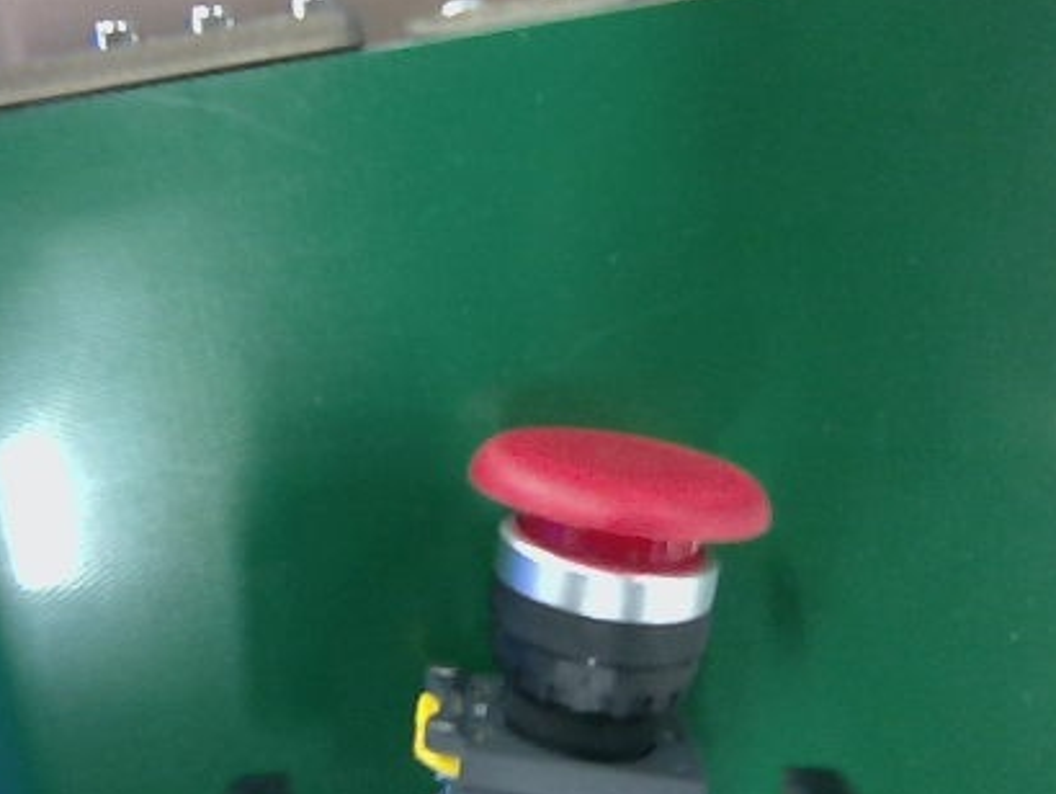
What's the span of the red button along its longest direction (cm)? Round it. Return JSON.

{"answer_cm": 4}

